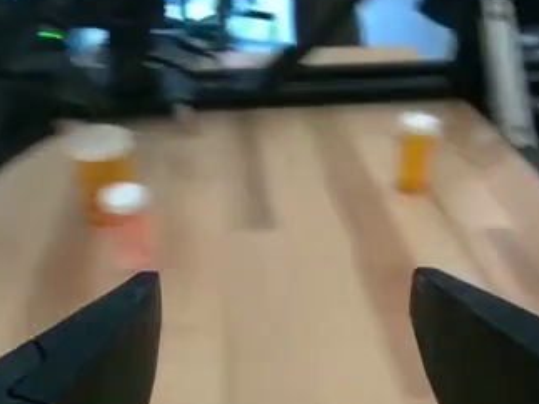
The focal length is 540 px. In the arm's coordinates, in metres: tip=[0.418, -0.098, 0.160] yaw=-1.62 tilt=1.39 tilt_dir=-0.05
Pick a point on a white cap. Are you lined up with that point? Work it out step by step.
White cap: pixel (124, 196)
Spot straight below the gripper: below the picture
Error right in the picture ≈ -0.081 m
Error up in the picture ≈ 0.206 m
Picture right, in the arm's axes = (cos(yaw), sin(yaw)) = (cos(-1.62), sin(-1.62)) = (-0.049, -0.999)
Picture up, in the arm's axes = (-sin(yaw), cos(yaw)) = (0.999, -0.049)
Move = error right × picture right + error up × picture up = -0.081 × (-0.049, -0.999) + 0.206 × (0.999, -0.049) = (0.210, 0.071) m
Target = tip + move = (0.418, -0.098) + (0.210, 0.071) = (0.628, -0.027) m
Length of the move = √(0.210² + 0.071²) = 0.222 m
Lined up (within 0.02 m)? 0.222 ≥ 0.02, so no
